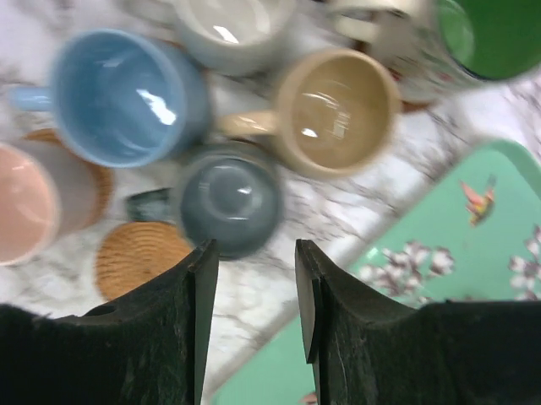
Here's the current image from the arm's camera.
Measured from the camera, the closer of the woven coaster @ (139, 251) and the handle @ (27, 99) is the handle.
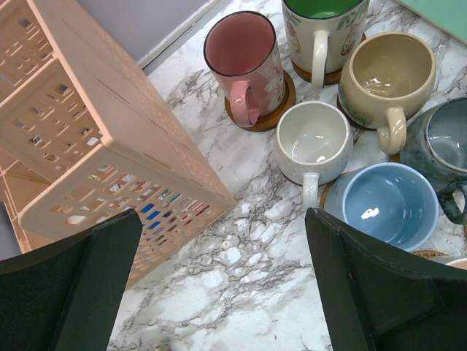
Measured from the camera, the closer of the pink cup @ (242, 56) and the peach lattice organiser @ (98, 148) is the peach lattice organiser.
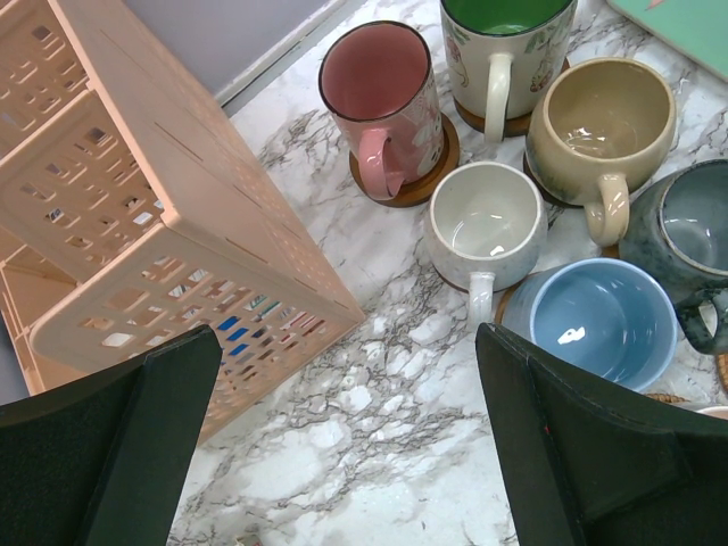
Measured from the camera, the closer of the blue cup @ (595, 312) and the peach lattice organiser @ (157, 187) is the peach lattice organiser.
